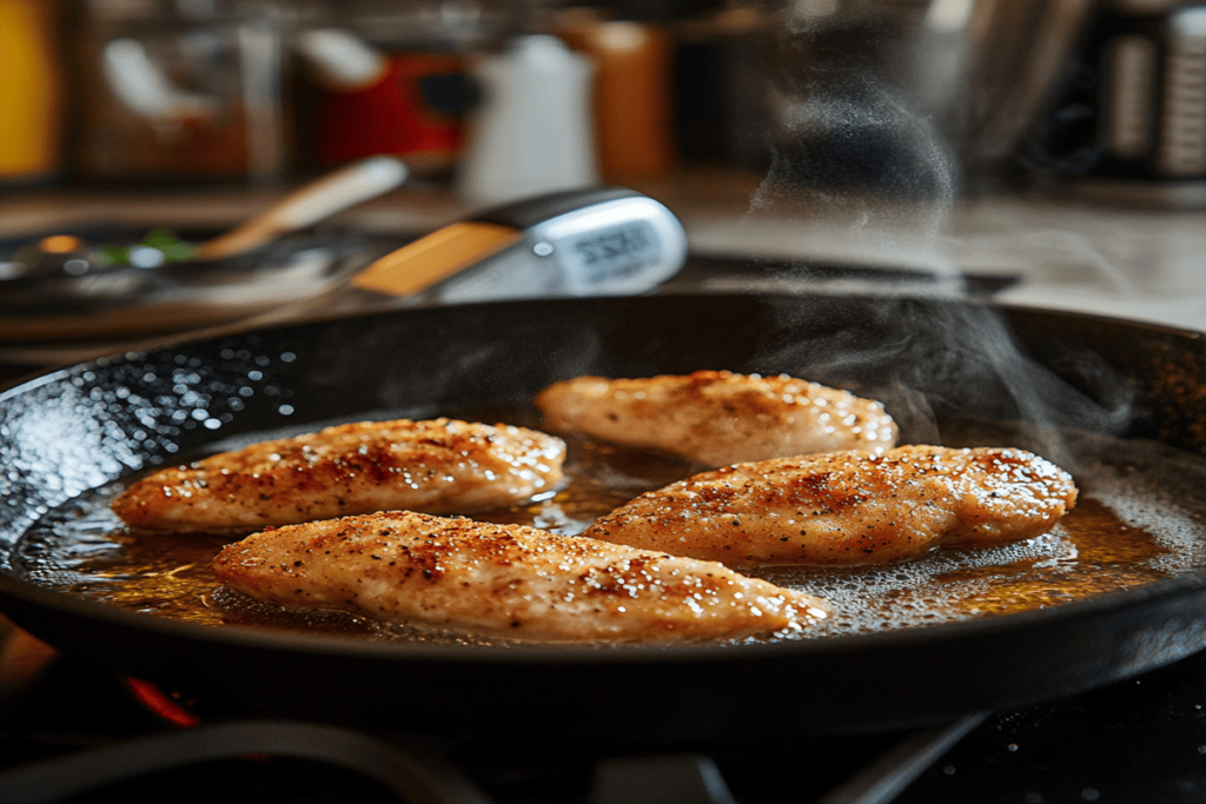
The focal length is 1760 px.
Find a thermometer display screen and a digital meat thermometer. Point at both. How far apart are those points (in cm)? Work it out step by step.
Thermometer display screen: at (616, 251), depth ~ 57.9 cm
Digital meat thermometer: at (536, 253), depth ~ 56.6 cm
Offset across the image ~ 2.6 cm
Depth offset = 57.9 - 56.6 = 1.3 cm
Total distance = sqrt(offset across the image**2 + depth offset**2) = sqrt(2.6**2 + 1.3**2) = 2.9 cm
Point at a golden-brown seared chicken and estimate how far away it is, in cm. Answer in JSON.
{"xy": [502, 579], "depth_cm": 39.4}
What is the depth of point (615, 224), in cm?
58.0
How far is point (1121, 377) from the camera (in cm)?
51.5
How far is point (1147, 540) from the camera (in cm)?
43.3
